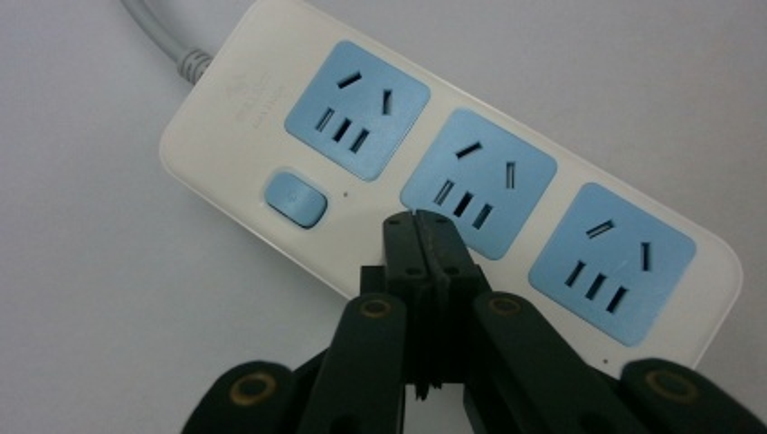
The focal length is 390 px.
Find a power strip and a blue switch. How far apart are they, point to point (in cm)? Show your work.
Power strip: at (322, 140), depth ≈ 11.9 cm
Blue switch: at (293, 198), depth ≈ 11.6 cm
Difference across the image ≈ 1.9 cm
Depth difference = 11.9 − 11.6 = 0.3 cm
Distance = √(difference across the image² + depth difference²) = √(1.9² + 0.3²) = 1.9 cm
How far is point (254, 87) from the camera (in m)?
0.123
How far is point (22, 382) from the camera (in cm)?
14.7
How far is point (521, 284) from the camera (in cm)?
10.8
